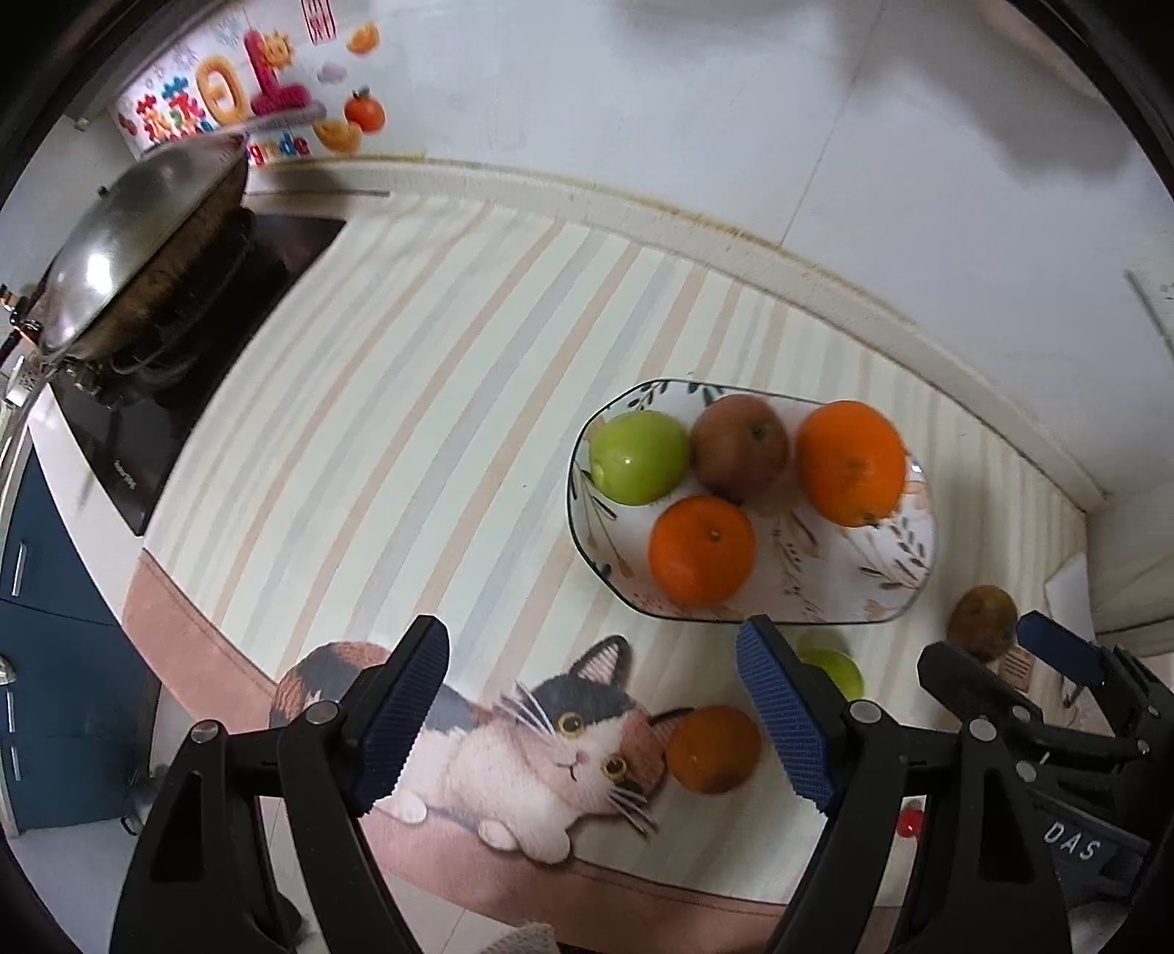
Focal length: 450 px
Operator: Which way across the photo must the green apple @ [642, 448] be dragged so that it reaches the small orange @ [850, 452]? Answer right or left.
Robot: Right.
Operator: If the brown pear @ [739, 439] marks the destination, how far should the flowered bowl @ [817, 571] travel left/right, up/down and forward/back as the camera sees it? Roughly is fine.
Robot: Left by 3in, up by 3in and back by 2in.
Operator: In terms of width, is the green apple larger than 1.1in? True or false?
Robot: True.
